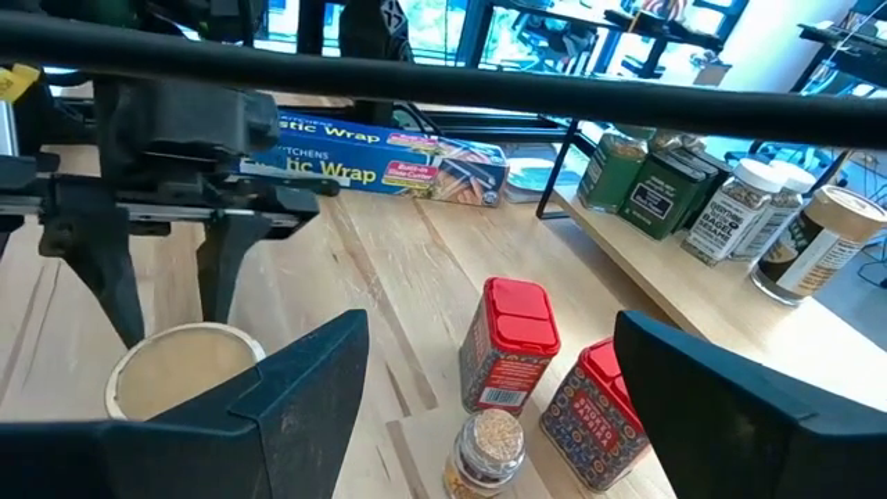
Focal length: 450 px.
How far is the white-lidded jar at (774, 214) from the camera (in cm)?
47.2
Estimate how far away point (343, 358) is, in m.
0.087
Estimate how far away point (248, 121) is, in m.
0.232
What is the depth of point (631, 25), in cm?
235.3
